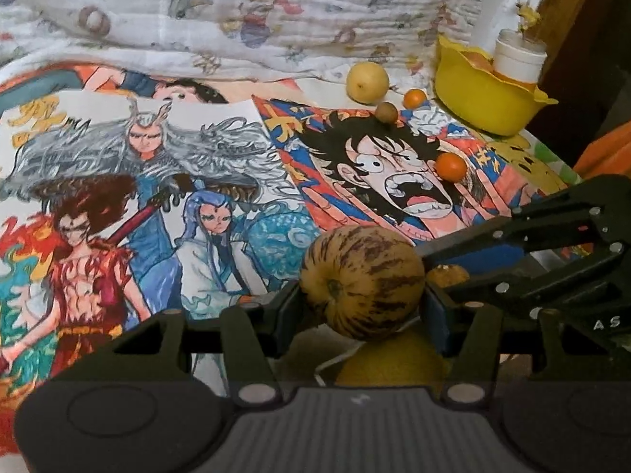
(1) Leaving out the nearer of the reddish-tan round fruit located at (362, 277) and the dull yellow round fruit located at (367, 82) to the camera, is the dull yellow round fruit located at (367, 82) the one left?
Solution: yes
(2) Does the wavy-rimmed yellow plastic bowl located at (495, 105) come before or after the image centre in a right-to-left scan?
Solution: before
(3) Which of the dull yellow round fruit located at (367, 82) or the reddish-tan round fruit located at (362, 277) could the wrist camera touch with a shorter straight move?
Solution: the reddish-tan round fruit
